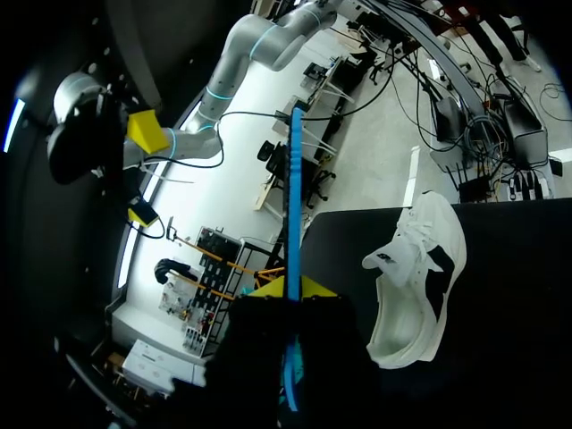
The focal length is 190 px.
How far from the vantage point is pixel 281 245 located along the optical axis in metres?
3.321

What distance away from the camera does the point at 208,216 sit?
294.1 cm

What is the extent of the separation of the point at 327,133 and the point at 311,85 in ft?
4.046

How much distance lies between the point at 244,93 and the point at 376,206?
319.8cm

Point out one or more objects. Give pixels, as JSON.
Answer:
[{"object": "insole", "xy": [292, 179]}]

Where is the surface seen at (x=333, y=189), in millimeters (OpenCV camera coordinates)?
(591, -277, 2497)

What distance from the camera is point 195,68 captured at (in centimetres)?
254.4

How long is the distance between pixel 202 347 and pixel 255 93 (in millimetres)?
5008

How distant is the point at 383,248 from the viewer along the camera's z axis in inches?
8.18

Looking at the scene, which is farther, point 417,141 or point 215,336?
point 215,336

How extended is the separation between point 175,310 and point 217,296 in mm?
1201

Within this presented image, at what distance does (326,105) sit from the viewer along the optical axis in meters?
3.469

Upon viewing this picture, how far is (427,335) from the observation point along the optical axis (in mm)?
146

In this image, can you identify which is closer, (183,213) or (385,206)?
(385,206)

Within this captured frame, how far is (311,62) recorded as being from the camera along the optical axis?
11.521ft

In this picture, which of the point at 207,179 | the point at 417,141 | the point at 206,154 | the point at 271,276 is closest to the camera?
the point at 206,154

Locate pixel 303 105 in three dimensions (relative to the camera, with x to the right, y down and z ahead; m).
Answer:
(0.239, -1.892, 3.007)

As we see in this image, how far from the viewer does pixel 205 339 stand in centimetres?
261.1
